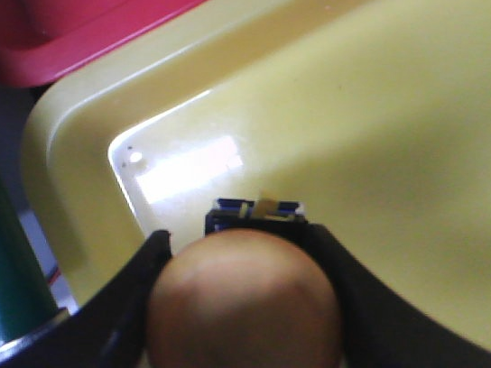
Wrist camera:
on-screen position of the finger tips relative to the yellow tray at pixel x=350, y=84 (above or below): below
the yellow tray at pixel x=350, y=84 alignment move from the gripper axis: 4.7 centimeters to the right, 2.6 centimeters up
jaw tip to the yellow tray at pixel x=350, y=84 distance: 10.7 centimeters
